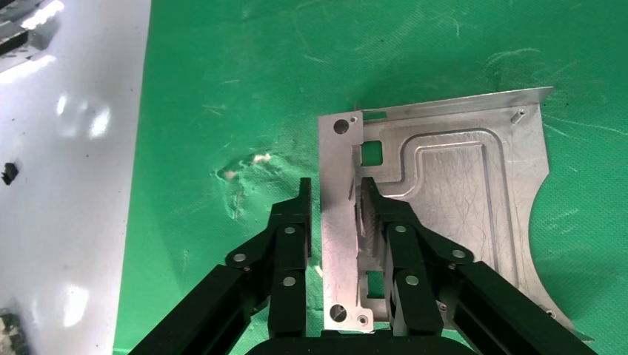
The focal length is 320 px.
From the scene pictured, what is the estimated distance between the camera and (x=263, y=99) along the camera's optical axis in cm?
20.5

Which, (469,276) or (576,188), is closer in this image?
(469,276)

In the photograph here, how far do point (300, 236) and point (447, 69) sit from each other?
12.6 cm

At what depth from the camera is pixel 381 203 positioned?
135 mm

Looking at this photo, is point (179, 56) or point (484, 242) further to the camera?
point (179, 56)

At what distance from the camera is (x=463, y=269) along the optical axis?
98mm

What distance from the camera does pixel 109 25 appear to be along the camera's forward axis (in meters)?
0.418

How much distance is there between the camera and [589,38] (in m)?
0.158

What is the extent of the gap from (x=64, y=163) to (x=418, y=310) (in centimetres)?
46.9

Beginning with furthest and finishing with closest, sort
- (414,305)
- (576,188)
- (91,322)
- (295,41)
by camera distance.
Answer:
(91,322) → (295,41) → (576,188) → (414,305)

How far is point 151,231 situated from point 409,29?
8.11 inches

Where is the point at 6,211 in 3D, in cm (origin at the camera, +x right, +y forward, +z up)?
(-40.7, 42.2, -3.9)

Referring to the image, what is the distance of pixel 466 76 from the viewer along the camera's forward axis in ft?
0.559

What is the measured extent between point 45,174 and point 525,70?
516 mm

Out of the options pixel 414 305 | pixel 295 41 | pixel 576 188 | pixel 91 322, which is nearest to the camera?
pixel 414 305

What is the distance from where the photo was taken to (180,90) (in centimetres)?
22.4

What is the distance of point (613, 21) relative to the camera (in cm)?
15.8

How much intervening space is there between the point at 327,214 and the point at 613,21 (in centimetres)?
16.9

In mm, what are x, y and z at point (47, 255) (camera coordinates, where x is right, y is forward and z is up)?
(-326, 389, -90)

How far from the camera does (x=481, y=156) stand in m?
0.161

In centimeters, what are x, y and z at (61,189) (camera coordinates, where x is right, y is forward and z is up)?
(-31.5, 39.6, -1.0)

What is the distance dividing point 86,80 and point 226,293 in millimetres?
445

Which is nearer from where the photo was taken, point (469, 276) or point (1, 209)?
point (469, 276)
